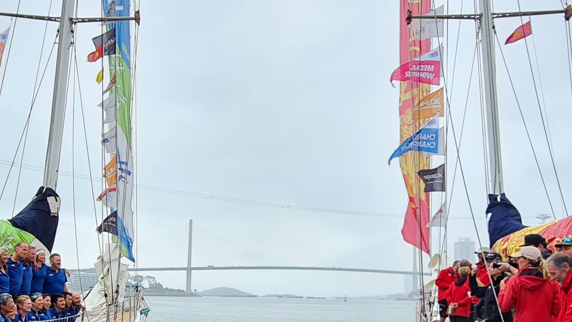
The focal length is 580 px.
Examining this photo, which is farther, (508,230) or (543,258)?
(508,230)

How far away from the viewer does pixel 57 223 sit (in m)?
8.59

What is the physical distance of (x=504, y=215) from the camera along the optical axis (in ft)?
27.5

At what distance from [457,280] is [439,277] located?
1212 mm

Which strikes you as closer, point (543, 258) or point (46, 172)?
point (543, 258)

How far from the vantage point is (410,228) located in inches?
455

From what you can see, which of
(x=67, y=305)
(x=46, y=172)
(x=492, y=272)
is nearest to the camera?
(x=492, y=272)

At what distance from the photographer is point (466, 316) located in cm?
781

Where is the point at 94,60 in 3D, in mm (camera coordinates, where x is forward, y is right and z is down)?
(10866, -3545, -1808)

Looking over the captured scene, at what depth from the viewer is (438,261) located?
32.0ft

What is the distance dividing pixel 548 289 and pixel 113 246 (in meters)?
8.15

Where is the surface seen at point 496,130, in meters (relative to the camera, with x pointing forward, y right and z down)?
(8.98, 3.22, -0.44)

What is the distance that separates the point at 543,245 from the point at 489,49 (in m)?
4.81

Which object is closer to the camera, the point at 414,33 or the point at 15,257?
the point at 15,257

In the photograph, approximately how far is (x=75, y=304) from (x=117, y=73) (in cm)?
490

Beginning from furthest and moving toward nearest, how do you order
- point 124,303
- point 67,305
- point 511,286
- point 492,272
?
point 124,303 > point 67,305 > point 492,272 > point 511,286

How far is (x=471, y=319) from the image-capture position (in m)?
7.33

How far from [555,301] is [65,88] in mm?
8045

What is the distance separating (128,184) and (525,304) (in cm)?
901

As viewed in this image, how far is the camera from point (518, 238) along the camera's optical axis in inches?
282

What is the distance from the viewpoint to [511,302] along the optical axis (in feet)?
14.4

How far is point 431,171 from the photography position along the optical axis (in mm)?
8490

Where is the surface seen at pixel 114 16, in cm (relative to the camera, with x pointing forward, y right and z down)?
(1098, -318, -263)
